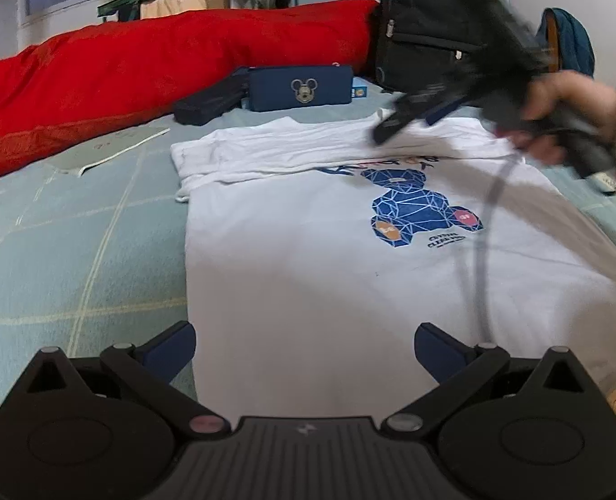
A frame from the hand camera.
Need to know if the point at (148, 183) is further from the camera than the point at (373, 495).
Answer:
yes
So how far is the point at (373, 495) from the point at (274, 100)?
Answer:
approximately 23.7 in
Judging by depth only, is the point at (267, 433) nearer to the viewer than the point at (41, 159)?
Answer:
yes
